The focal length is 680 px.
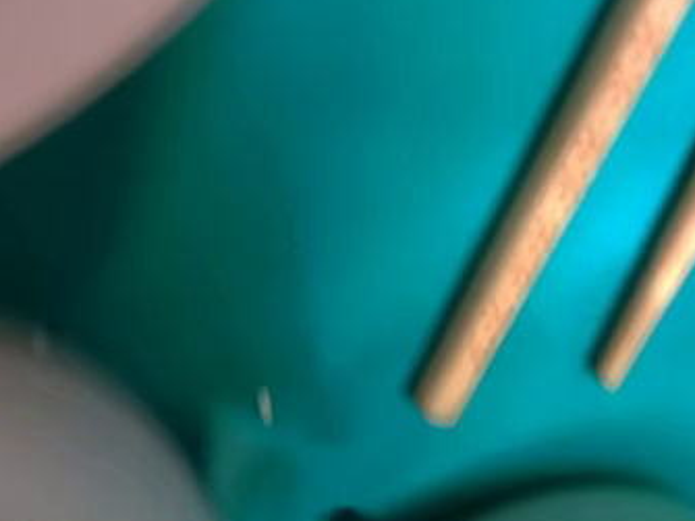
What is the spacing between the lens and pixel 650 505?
0.12 metres

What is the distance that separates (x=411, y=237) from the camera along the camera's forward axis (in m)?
0.10

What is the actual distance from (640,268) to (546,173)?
28mm

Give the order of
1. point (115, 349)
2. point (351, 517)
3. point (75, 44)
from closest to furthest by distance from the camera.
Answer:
point (75, 44), point (115, 349), point (351, 517)

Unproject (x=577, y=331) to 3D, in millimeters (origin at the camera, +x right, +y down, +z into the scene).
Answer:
(37, 12, 113)

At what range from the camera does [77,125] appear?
75mm

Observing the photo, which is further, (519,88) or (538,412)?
(538,412)

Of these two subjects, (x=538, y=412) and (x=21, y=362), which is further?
(x=538, y=412)

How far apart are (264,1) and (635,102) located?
5.3cm

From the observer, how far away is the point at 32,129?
2.86 inches

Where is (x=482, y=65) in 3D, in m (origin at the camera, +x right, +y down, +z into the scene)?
(0.017, -0.025, 0.089)

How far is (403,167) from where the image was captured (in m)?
0.09

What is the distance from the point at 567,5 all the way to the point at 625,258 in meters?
0.04

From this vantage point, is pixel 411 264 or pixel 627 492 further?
pixel 627 492

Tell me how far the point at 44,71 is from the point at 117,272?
0.03m

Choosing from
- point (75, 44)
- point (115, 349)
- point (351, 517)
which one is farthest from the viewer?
point (351, 517)

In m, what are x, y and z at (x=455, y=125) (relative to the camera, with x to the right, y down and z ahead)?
(0.014, -0.017, 0.091)

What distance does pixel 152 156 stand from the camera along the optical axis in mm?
79

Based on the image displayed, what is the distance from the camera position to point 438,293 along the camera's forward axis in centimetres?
10.1

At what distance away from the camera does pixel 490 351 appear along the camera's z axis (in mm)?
104

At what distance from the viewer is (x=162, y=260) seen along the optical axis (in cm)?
8.6

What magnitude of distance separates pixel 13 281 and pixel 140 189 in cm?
2.0
